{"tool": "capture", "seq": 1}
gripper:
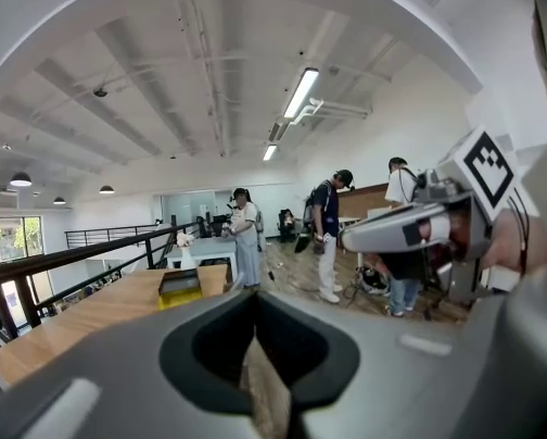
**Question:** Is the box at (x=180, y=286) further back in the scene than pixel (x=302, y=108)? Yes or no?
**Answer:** no

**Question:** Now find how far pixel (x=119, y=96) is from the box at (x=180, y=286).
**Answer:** It's about 4.04 m.

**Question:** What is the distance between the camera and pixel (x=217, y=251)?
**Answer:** Looks like 1.80 m.

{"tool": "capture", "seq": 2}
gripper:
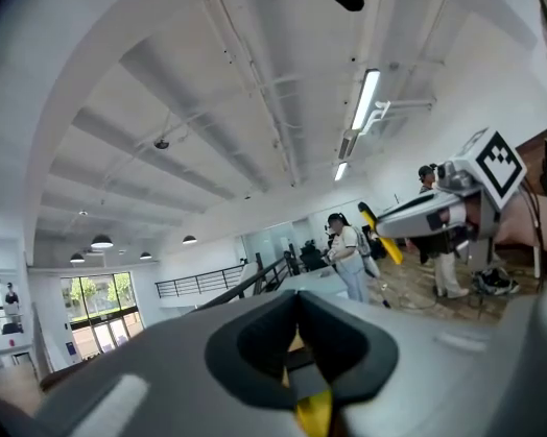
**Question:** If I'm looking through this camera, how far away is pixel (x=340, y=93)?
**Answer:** That's 2.18 m.

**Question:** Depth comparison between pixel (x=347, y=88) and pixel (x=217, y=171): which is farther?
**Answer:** Looks like pixel (x=217, y=171).

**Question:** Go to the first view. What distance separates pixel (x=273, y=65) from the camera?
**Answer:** The depth is 2.08 m.

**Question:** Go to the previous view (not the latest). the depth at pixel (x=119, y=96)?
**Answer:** Estimated at 1.92 m.

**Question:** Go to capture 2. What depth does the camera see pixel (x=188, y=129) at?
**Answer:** Estimated at 2.49 m.

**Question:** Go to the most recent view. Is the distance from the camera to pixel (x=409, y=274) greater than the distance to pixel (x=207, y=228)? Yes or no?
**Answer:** no

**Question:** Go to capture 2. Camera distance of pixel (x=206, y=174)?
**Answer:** I'd estimate 4.48 m.

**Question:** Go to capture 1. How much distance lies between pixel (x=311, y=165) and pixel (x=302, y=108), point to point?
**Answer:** My estimate is 2.78 m.

